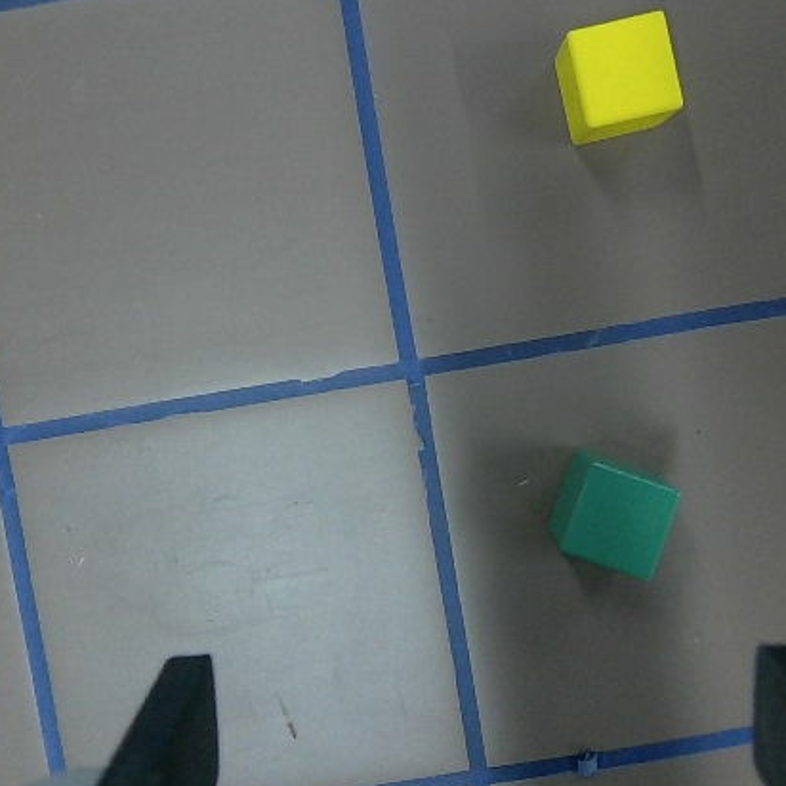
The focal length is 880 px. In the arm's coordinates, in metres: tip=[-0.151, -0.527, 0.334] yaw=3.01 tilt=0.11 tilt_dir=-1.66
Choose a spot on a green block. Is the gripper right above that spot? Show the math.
Green block: at (615, 516)
Going straight down, the gripper lands at: (440, 453)
Offset right in the picture ≈ 0.086 m
Offset up in the picture ≈ -0.028 m
Picture right, in the arm's axes = (cos(yaw), sin(yaw)) = (cos(3.01), sin(3.01)) = (-0.991, 0.131)
Picture up, in the arm's axes = (-sin(yaw), cos(yaw)) = (-0.131, -0.991)
Move = offset right * picture right + offset up * picture up = 0.086 * (-0.991, 0.131) + (-0.028) * (-0.131, -0.991) = (-0.082, 0.039) m
New position = tip + move = (-0.151, -0.527) + (-0.082, 0.039) = (-0.233, -0.488) m
Length of the move = sqrt((-0.082)^2 + 0.039^2) = 0.091 m
Lined up (within 0.02 m)? 0.091 >= 0.02, so no
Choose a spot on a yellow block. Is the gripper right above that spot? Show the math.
Yellow block: at (619, 77)
Going straight down, the gripper lands at: (440, 453)
Offset right in the picture ≈ 0.091 m
Offset up in the picture ≈ 0.192 m
Picture right, in the arm's axes = (cos(yaw), sin(yaw)) = (cos(3.01), sin(3.01)) = (-0.991, 0.131)
Picture up, in the arm's axes = (-sin(yaw), cos(yaw)) = (-0.131, -0.991)
Move = offset right * picture right + offset up * picture up = 0.091 * (-0.991, 0.131) + 0.192 * (-0.131, -0.991) = (-0.115, -0.178) m
New position = tip + move = (-0.151, -0.527) + (-0.115, -0.178) = (-0.266, -0.705) m
Length of the move = sqrt((-0.115)^2 + (-0.178)^2) = 0.212 m
Lined up (within 0.02 m)? 0.212 >= 0.02, so no
